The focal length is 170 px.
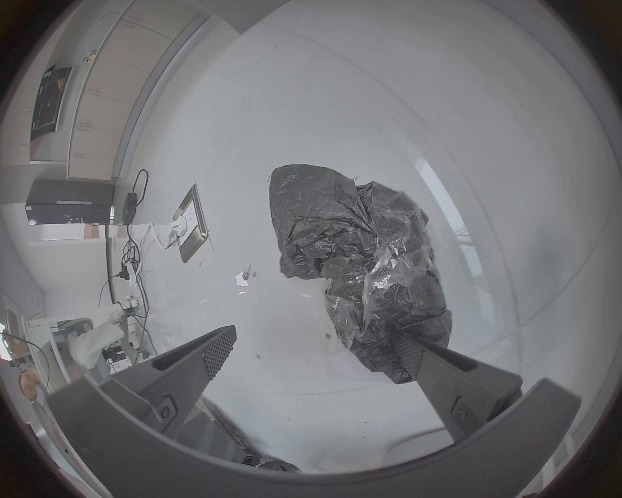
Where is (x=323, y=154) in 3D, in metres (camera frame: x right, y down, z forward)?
(0.013, -0.099, 0.158)

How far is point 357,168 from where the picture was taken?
0.145 metres

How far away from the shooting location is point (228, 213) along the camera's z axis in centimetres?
22.2

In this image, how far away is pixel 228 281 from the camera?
22.7 centimetres

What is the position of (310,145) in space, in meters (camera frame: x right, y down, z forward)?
(0.000, -0.113, 0.164)

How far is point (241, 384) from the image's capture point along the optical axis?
0.240 m

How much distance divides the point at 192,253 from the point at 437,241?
36.2 centimetres

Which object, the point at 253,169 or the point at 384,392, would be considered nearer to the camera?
the point at 384,392

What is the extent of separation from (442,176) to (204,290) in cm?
36.2

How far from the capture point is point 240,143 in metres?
0.210

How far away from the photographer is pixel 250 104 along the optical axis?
0.202 metres

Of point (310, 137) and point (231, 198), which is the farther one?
point (231, 198)

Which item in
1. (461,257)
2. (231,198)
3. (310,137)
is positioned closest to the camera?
(461,257)

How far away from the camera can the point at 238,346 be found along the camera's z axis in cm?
22.9

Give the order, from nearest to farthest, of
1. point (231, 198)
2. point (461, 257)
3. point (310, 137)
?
1. point (461, 257)
2. point (310, 137)
3. point (231, 198)

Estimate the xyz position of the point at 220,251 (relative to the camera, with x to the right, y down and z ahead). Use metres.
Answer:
(-0.135, 0.002, 0.233)

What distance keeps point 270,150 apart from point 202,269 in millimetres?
221

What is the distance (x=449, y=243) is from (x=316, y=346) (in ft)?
0.553

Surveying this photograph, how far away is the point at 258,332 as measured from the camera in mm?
207

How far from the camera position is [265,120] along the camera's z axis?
0.189 m

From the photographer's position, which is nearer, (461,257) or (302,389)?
(461,257)

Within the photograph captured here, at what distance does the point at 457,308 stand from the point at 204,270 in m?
0.345

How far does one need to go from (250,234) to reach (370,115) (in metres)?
0.192
